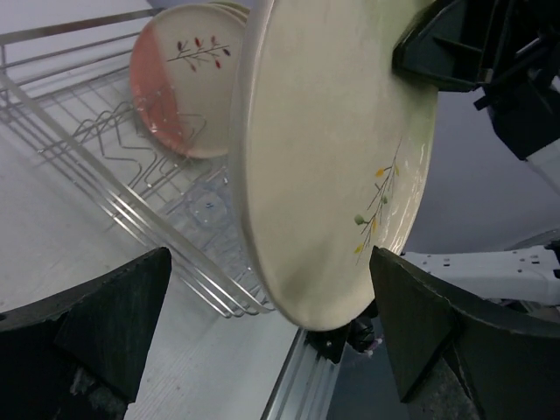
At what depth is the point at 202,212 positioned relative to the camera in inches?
15.32

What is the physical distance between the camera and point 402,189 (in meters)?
0.247

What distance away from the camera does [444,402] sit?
8.6cm

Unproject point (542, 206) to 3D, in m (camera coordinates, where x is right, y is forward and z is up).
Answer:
(0.501, 0.659, 0.012)

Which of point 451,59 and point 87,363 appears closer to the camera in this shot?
point 87,363

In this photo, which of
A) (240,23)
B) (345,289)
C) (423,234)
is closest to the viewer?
(345,289)

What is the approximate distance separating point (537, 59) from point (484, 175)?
445 mm

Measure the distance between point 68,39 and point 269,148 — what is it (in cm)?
57.9

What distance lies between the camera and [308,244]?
15.6 cm

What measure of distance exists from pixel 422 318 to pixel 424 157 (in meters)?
0.196

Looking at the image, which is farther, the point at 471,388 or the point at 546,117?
the point at 546,117

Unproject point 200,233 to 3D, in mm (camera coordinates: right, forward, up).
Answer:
(-97, 390, -23)

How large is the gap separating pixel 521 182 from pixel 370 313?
0.400 meters

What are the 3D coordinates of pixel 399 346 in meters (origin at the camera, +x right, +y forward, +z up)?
(0.038, 0.112, -0.044)

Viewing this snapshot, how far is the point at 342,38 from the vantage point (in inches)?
5.65

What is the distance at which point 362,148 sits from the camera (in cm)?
18.4

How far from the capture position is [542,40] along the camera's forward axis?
27.6 centimetres

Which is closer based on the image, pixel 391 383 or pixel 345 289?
pixel 345 289

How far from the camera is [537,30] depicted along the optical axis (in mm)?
274

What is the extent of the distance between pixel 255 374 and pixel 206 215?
0.230 metres

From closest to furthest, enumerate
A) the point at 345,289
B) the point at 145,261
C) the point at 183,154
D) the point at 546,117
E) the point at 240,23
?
the point at 145,261, the point at 345,289, the point at 546,117, the point at 240,23, the point at 183,154

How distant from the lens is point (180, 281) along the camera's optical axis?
0.453 meters

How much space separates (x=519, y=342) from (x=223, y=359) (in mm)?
433
